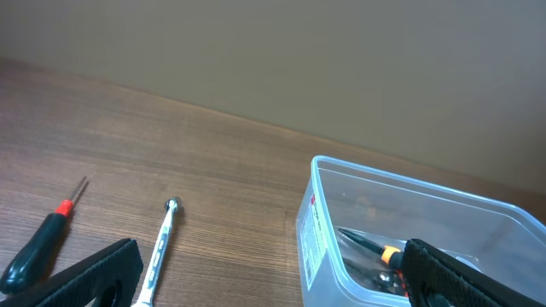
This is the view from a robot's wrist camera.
Query: What distance is the spot at pixel [510, 266] from the camera at in centimetres?
Result: 36.3
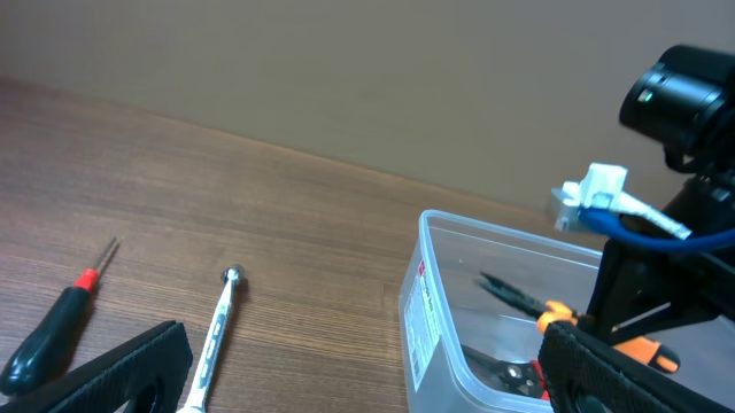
Query: What distance is the spot at pixel [705, 55] from the camera at in centimetres?
Result: 26.0
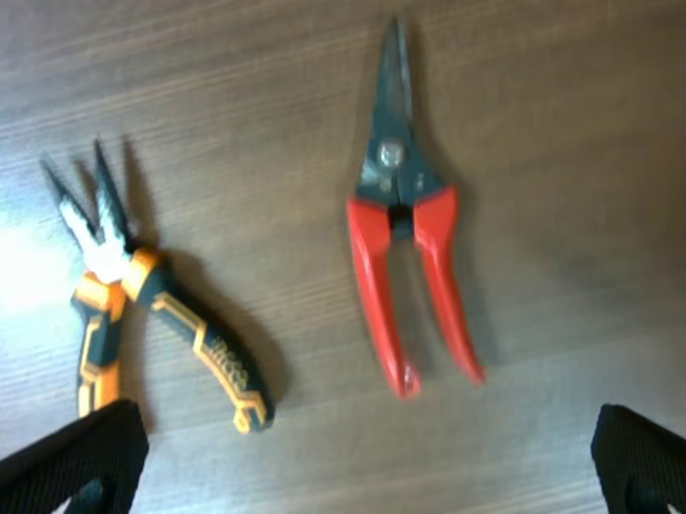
Query: What distance is the spot at pixel [32, 384] from the camera at in centimetres?
Result: 25.3
